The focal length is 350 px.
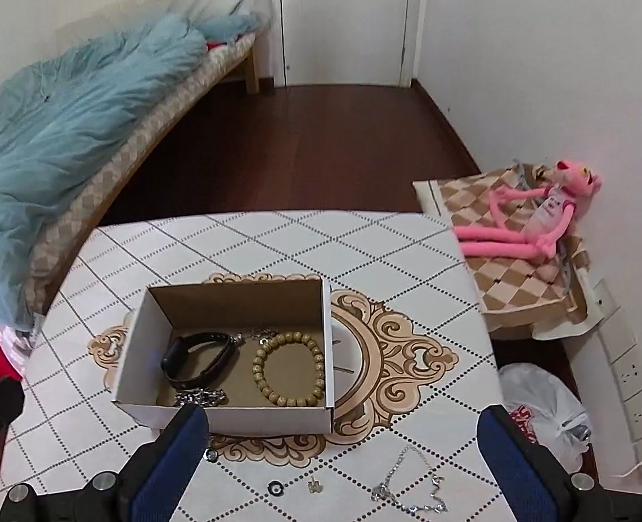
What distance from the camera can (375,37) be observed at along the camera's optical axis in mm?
1945

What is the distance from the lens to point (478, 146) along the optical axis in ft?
4.171

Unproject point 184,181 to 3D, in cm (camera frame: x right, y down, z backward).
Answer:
(-58.8, -35.8, -139.6)

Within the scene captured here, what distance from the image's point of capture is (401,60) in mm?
2058

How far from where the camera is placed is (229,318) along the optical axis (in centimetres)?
34.0

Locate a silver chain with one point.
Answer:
(201,397)

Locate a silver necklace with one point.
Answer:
(415,483)

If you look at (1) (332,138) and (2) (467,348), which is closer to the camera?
(2) (467,348)

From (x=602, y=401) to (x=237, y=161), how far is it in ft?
5.114

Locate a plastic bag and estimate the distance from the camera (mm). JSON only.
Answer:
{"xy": [547, 413], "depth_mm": 515}

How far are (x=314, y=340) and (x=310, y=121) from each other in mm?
1659

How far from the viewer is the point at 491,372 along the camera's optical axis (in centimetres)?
30.7

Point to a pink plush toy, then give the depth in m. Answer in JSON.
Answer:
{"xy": [530, 222], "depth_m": 0.717}

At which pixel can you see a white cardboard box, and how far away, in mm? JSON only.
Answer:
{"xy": [137, 334], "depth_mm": 279}

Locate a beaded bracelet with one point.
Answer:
(288, 371)

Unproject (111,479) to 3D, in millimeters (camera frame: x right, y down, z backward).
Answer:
(-54, 51, -61)

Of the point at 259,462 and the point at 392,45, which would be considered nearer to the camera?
the point at 259,462

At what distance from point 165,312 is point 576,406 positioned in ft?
2.383

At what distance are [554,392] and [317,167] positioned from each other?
1185mm

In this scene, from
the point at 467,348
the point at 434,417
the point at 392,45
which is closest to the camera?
the point at 434,417

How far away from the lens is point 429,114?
184.6cm

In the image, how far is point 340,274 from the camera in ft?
1.321

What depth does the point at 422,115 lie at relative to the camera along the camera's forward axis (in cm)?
185.0
